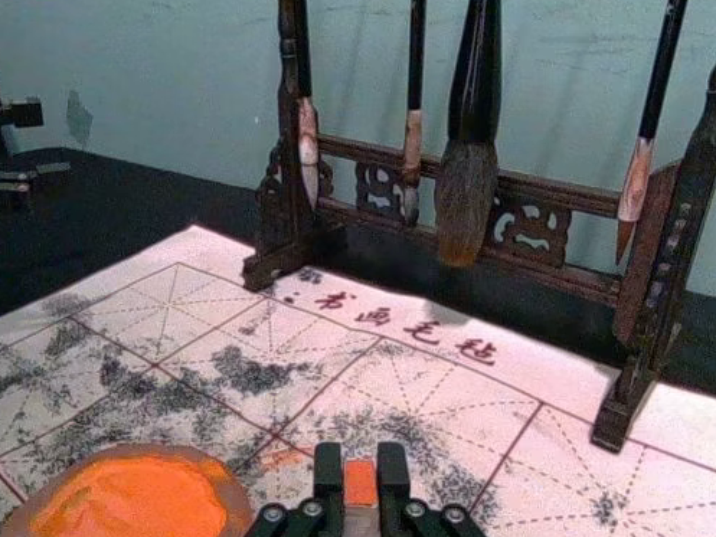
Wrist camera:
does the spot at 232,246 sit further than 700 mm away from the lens no
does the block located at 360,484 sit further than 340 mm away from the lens no
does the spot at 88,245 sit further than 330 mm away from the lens yes
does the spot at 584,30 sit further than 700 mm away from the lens no
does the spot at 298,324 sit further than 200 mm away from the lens yes
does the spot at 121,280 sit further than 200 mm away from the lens yes
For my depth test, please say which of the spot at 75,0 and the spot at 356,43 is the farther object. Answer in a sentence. Ranking the spot at 75,0 and the spot at 356,43 by depth, the farther comes out as the spot at 75,0.
